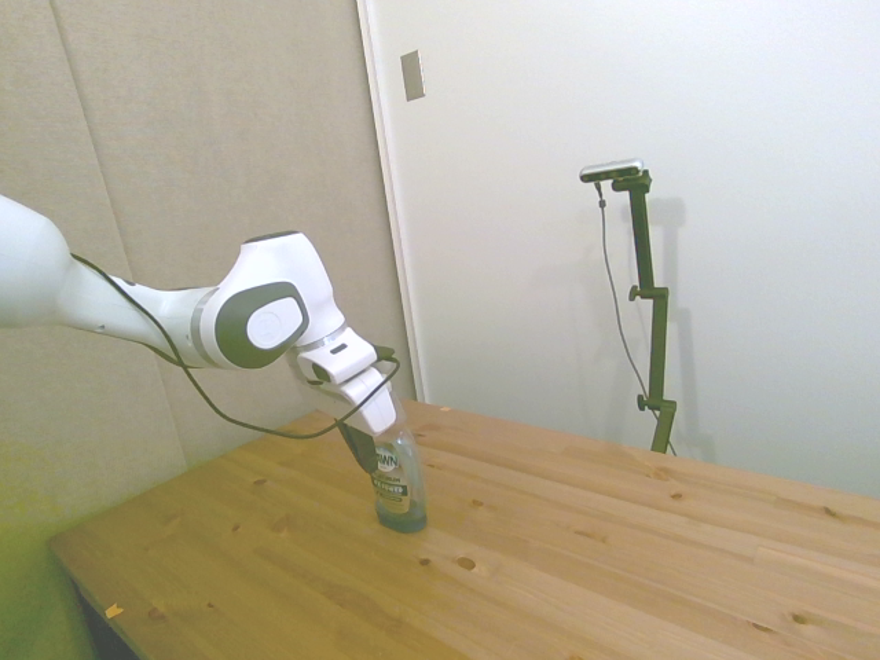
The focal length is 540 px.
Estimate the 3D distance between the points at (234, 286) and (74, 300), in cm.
14.4
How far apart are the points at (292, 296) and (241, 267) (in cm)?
6.3
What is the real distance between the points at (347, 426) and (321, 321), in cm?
16.3
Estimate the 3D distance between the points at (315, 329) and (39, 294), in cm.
27.3
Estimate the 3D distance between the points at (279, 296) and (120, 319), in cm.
16.7
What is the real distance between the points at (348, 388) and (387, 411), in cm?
5.6
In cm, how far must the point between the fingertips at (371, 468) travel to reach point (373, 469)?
1.3
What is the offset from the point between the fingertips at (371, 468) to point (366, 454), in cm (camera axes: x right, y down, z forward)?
-0.4, -2.6, -2.9
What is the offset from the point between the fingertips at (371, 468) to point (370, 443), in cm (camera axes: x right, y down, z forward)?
0.2, -4.1, -2.9
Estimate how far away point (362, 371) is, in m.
0.63
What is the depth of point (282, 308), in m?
0.58
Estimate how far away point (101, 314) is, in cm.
55.3
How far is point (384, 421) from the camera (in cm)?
64.4
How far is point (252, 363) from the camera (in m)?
0.57
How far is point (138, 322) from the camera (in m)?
0.59
